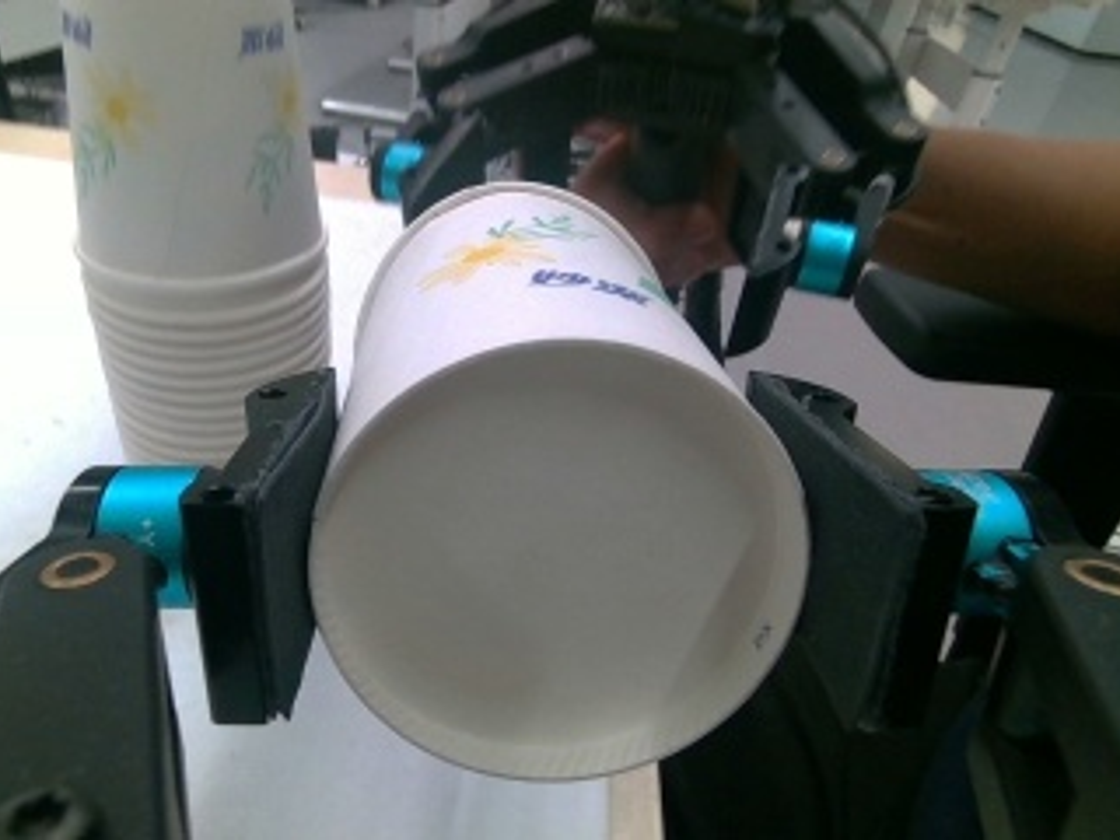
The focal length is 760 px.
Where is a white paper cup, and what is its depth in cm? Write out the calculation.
Pixel: (197, 201)
Endpoints: (74, 143), (304, 124)
Span in pixels = √((304 - 74)² + (143 - 124)²) = 231 px
Real span ≈ 5.8 cm
Depth = focal length · real span / span in pixels = 760 · 5.8 / 231 = 19.1 cm
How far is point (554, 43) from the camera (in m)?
0.210
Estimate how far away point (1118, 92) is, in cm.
360.7
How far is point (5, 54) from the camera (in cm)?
204.2
